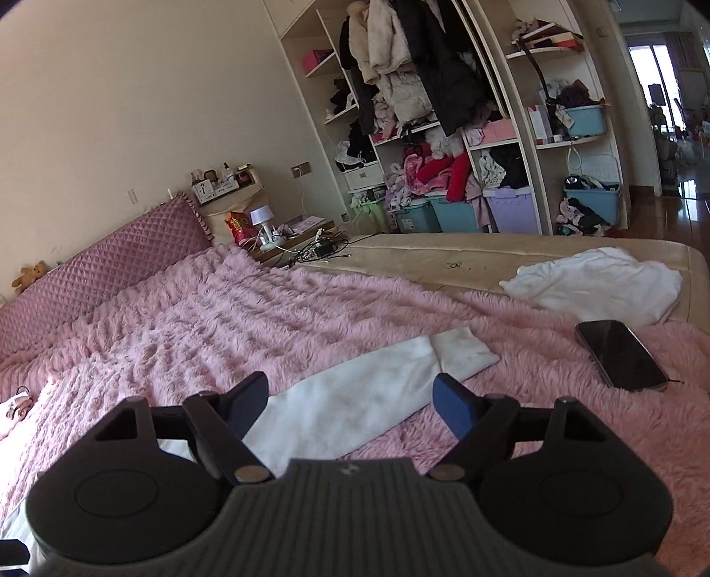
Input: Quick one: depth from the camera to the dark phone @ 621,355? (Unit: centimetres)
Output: Approximately 27.7 centimetres
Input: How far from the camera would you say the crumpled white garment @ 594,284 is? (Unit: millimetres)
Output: Approximately 447 millimetres
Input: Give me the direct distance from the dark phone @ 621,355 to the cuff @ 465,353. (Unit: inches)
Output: Approximately 7.5 inches
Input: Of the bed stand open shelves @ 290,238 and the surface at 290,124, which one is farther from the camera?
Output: The surface at 290,124
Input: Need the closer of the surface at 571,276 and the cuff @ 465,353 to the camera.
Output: The cuff @ 465,353
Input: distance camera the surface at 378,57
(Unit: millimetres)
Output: Approximately 1587 millimetres
